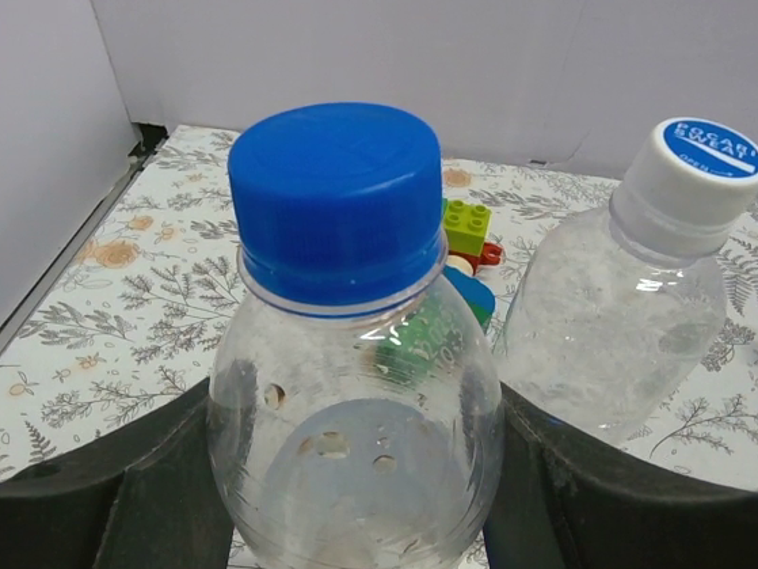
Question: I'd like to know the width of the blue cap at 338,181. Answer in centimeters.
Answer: around 2.7 centimeters

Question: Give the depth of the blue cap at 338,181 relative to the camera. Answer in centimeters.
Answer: around 6.3 centimeters

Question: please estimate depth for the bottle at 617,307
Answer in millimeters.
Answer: around 154 millimeters

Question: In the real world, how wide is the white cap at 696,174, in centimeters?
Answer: around 2.9 centimeters

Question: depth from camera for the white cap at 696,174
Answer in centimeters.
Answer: around 12.7 centimeters

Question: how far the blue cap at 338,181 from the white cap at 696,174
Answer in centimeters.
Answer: around 10.6 centimeters

